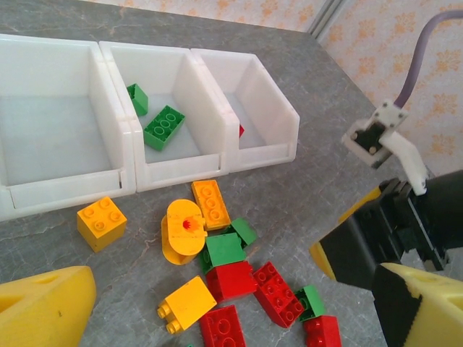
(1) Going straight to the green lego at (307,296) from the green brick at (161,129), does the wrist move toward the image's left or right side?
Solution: right
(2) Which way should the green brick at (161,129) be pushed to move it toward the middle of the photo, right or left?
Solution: right
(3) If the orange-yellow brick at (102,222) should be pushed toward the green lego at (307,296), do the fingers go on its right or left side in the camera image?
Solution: left
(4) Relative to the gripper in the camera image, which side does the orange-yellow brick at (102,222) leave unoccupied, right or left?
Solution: right
